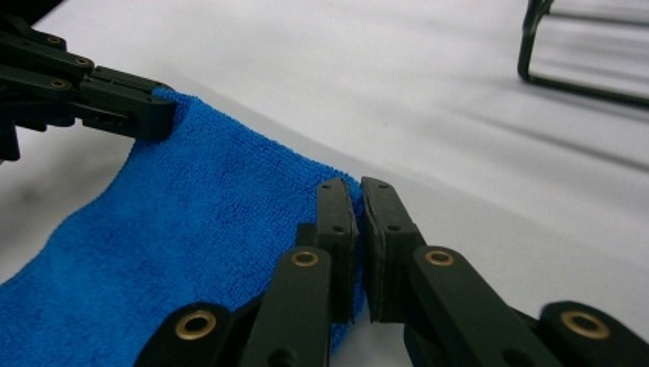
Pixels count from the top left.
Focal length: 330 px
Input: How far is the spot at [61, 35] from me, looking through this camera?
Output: 13.9 inches
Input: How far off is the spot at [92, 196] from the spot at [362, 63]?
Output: 7.1 inches
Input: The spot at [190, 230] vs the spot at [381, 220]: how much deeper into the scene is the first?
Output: 2.6 inches
